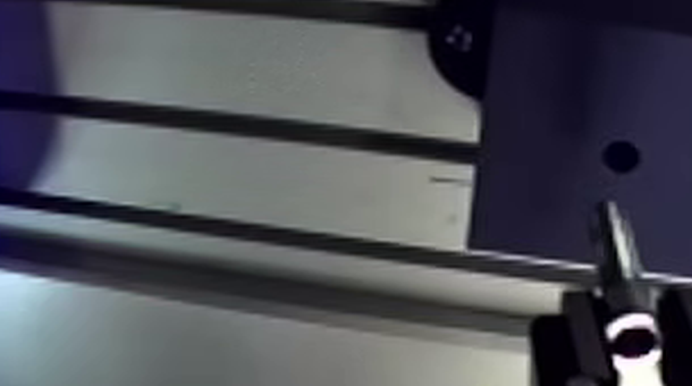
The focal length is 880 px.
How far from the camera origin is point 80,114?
338mm

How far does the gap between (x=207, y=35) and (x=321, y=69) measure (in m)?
0.043

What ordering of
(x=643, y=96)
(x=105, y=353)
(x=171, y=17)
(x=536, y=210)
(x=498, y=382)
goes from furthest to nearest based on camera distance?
(x=105, y=353), (x=498, y=382), (x=171, y=17), (x=536, y=210), (x=643, y=96)

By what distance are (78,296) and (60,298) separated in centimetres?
1.1

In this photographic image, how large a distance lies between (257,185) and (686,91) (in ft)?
0.590

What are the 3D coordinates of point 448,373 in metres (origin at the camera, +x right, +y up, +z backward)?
(0.042, -0.076, -0.361)

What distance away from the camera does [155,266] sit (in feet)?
1.223

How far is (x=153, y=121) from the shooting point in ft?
1.090

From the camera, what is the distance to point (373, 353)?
1.190 ft

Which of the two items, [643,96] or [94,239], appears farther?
[94,239]

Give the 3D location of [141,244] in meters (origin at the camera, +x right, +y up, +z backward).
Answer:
(-0.089, -0.021, -0.371)

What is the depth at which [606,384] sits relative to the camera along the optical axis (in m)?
0.131

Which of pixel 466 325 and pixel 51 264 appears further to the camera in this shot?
pixel 51 264

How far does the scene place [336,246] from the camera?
35.0 cm

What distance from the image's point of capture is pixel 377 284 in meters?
0.356

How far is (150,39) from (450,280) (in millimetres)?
150

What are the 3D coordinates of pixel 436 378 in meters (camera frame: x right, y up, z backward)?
(0.038, -0.079, -0.364)

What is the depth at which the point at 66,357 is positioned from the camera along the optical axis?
16.11 inches

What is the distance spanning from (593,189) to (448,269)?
127 millimetres

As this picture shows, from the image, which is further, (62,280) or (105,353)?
(105,353)

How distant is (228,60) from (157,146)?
2.02 inches

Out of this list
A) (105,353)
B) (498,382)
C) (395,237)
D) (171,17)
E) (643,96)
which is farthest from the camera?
(105,353)

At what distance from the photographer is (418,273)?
0.348m
